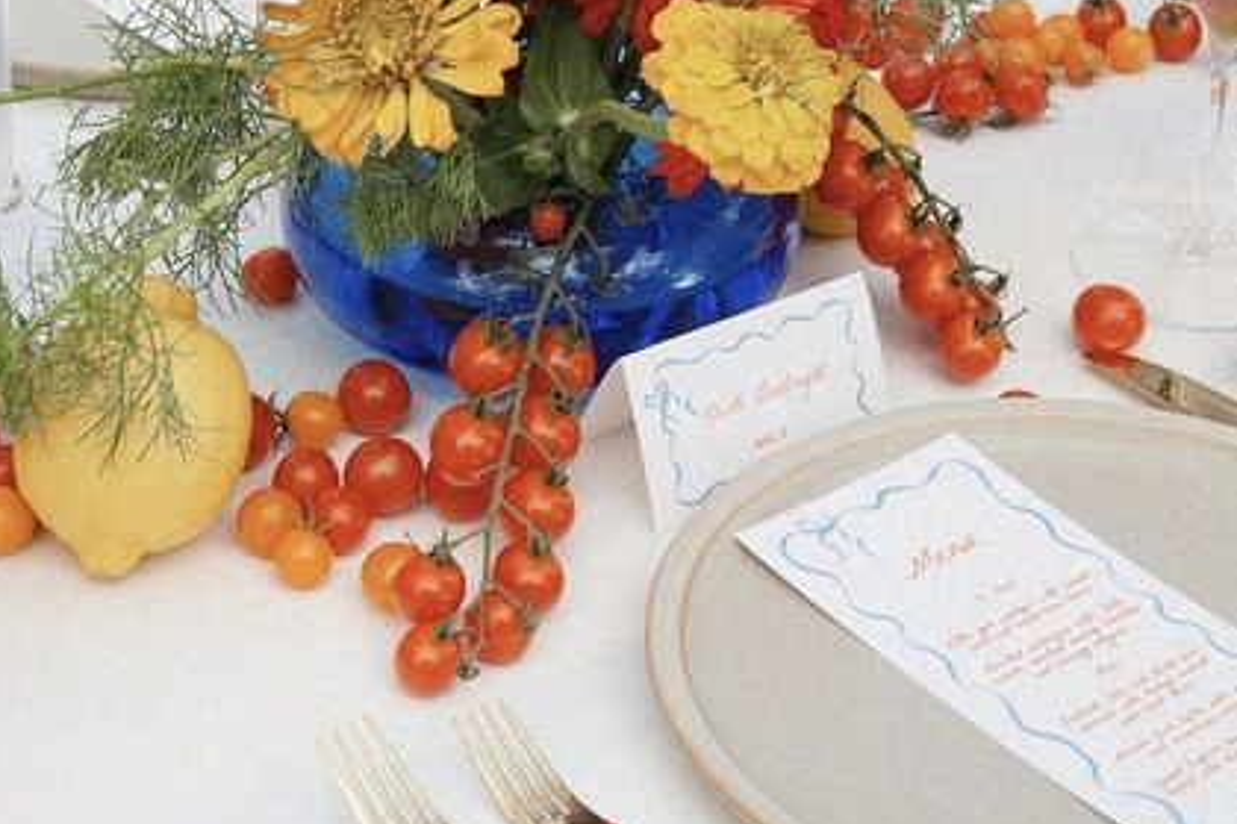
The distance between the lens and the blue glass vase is 108.1 cm.
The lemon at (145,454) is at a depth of 102.0 cm.
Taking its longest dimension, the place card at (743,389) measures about 8.5 cm.
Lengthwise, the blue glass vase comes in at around 14.0 cm.
